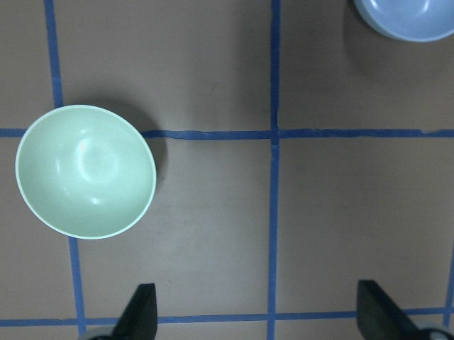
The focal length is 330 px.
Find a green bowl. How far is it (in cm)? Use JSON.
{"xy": [86, 169], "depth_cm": 37.2}
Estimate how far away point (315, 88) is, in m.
0.38
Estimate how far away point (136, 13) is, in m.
0.35
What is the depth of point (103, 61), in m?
0.36
